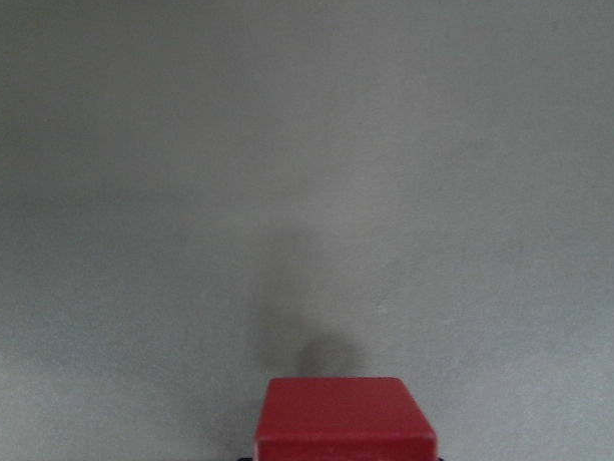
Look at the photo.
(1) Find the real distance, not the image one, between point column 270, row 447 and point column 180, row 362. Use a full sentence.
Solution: In the real scene, point column 270, row 447 and point column 180, row 362 are separated by 7.4 centimeters, point to point.
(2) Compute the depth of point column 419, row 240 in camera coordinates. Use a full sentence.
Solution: Point column 419, row 240 has a depth from the camera of 18.8 centimeters.
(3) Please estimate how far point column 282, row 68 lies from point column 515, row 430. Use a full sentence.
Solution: In the real scene, point column 282, row 68 and point column 515, row 430 are separated by 17.6 centimeters, point to point.
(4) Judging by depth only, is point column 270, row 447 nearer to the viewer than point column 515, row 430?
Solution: yes
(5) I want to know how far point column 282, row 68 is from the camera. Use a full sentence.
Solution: From the viewpoint of this photo, point column 282, row 68 is 18.2 centimeters away.
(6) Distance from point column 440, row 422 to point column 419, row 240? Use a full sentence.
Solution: The distance from point column 419, row 240 to point column 440, row 422 is 7.6 centimeters.
